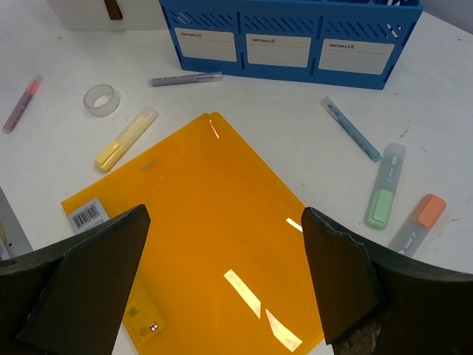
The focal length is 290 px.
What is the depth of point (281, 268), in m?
0.33
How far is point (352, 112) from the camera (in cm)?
41.3
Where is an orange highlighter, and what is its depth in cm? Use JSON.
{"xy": [419, 222], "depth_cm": 32.5}
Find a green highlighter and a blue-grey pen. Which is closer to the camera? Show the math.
Green highlighter: pixel (384, 186), depth ≈ 34.8 cm
Blue-grey pen: pixel (352, 129), depth ≈ 39.3 cm
Comparison: 34.8 < 39.3
Closer to the camera: green highlighter
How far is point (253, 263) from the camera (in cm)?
33.1
